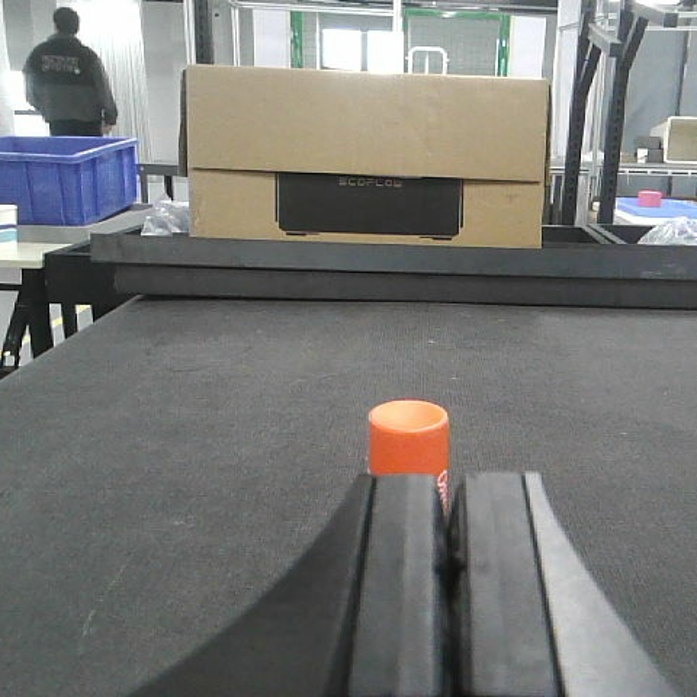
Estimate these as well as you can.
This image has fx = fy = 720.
<question>After exchanging the two side halves of this picture, would the right half contain the plastic bag at [678, 231]?</question>
<answer>no</answer>
<question>If this photo were placed immediately to the right of another photo, would the plastic bag at [678, 231] be closer to the join than to this photo's outer edge?</question>
<answer>no</answer>
<question>For the blue crate at [63, 180] to be kept by the crop, which half of the frame should be trimmed off, right or left?</question>
<answer>right</answer>
